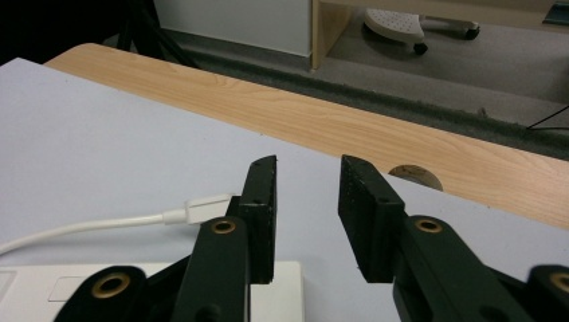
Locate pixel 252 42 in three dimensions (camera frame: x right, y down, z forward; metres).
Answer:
(-0.165, -0.629, 1.545)

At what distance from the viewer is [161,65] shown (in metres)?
0.430

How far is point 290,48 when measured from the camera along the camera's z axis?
1475 mm

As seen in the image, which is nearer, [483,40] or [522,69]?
[522,69]

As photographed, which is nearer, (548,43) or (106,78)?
(106,78)

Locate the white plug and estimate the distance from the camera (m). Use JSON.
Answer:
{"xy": [204, 204], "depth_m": 0.198}

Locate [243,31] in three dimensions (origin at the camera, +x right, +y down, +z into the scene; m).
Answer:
(-0.212, -0.678, 1.527)

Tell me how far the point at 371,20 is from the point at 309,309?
1.713 metres

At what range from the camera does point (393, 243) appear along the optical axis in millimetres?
75

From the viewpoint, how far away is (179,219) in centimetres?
20.5

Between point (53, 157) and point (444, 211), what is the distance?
1.186 feet

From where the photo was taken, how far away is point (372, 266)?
0.079 meters

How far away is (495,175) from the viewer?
26.8 cm

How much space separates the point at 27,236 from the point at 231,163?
6.35 inches

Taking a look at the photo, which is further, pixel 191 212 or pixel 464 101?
pixel 464 101

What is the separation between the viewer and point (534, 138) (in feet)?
3.662

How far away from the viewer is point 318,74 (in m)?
1.470

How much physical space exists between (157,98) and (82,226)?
213 mm
